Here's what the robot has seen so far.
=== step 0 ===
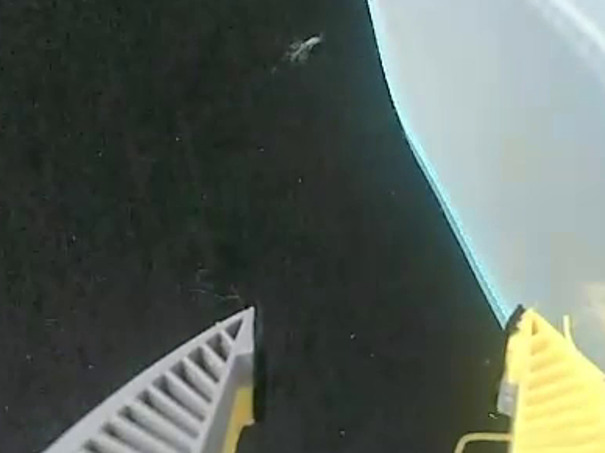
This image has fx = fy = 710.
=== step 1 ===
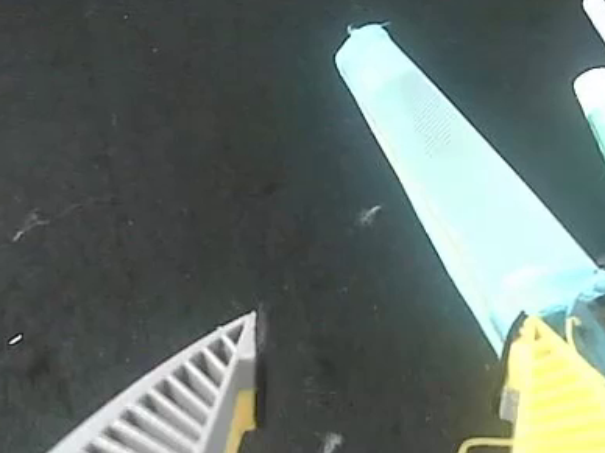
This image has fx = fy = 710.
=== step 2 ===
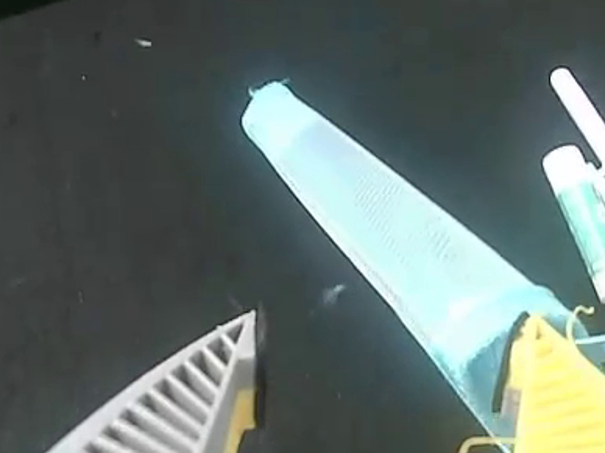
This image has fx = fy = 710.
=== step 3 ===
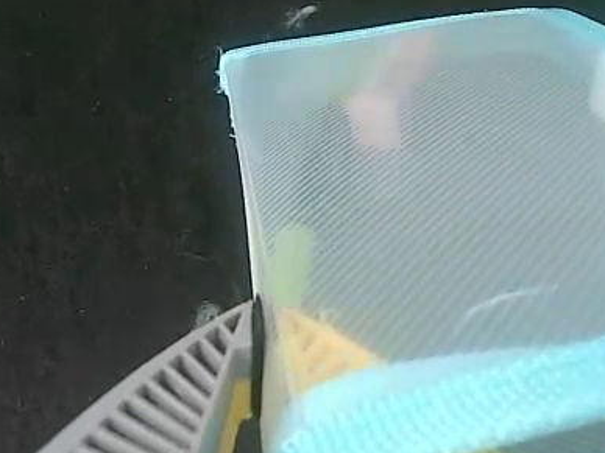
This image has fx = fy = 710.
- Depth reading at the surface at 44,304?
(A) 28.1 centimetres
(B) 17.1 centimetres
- A
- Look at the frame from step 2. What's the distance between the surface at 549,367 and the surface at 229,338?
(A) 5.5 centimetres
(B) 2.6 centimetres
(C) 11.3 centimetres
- A
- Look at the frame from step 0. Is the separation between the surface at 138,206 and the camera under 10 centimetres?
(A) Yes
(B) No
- B
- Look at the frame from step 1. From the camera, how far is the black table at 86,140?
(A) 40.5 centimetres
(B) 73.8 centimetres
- A
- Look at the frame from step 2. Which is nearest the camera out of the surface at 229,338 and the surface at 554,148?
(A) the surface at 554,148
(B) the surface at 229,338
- B
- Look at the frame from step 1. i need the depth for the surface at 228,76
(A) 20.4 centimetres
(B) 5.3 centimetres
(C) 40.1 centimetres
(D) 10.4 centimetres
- C
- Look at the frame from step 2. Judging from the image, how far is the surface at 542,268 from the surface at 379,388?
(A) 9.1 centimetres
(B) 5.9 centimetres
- A
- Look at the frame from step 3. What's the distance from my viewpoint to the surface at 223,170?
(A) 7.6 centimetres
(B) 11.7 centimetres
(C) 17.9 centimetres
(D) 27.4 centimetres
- D
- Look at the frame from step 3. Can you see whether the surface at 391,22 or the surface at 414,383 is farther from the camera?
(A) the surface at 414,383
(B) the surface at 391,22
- B
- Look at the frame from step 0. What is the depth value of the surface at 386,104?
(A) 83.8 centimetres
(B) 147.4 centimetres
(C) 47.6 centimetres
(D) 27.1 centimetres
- D
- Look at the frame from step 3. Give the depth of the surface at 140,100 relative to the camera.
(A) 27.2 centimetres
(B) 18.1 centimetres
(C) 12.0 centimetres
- A
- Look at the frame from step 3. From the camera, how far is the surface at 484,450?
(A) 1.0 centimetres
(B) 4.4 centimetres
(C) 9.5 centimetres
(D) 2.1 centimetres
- C
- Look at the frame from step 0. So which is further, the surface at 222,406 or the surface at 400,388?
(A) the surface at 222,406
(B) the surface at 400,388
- B
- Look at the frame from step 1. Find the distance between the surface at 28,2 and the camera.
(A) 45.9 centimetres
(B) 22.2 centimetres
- A
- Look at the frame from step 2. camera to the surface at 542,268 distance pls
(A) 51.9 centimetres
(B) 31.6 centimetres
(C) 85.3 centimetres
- B
